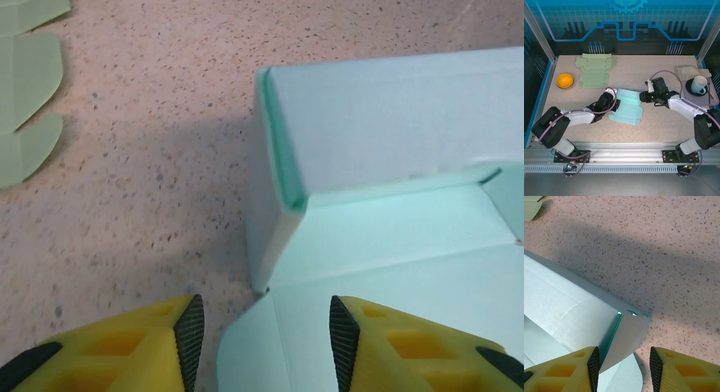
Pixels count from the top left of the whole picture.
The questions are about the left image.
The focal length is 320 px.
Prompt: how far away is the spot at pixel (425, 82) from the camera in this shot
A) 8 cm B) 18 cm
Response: A

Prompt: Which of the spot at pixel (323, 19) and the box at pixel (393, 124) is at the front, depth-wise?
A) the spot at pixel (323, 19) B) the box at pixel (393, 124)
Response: B

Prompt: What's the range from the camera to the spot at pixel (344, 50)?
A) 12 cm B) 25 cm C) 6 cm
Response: B

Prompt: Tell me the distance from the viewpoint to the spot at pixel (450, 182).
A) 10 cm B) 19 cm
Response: B

